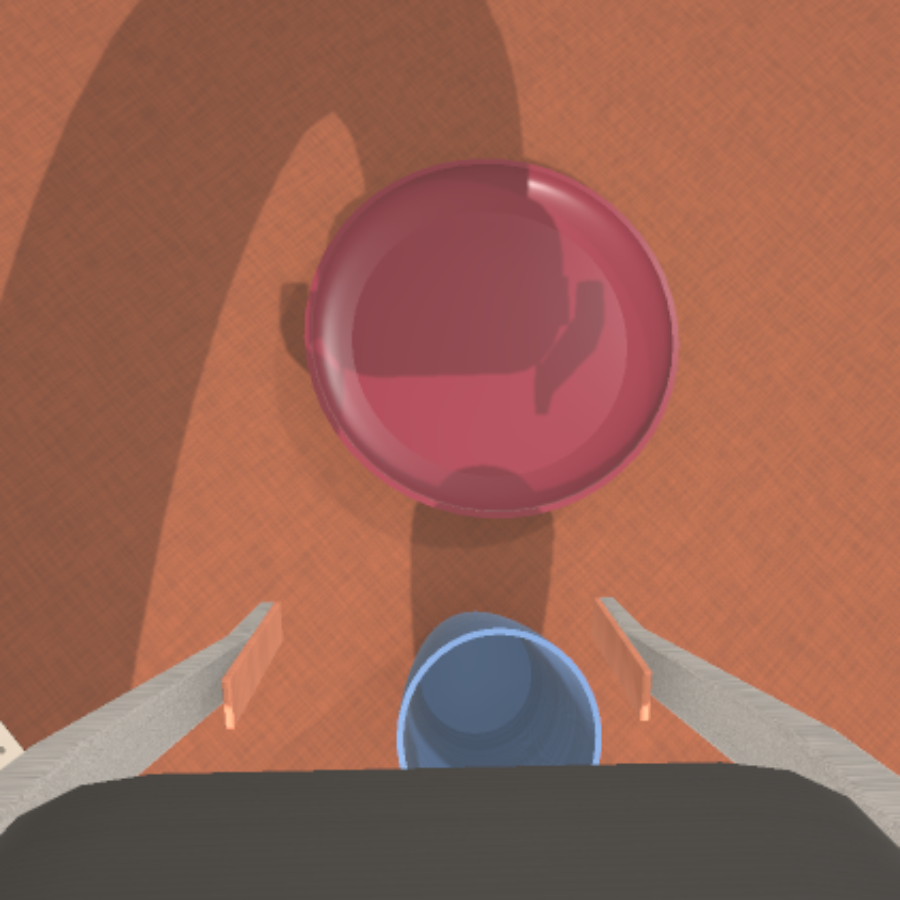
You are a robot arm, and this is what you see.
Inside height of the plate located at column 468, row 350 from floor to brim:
1.2 centimetres
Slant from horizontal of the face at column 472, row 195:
24 degrees
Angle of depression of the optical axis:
80 degrees
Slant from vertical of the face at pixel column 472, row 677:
90 degrees
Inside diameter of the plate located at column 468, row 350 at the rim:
17.0 centimetres
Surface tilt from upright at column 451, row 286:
90 degrees
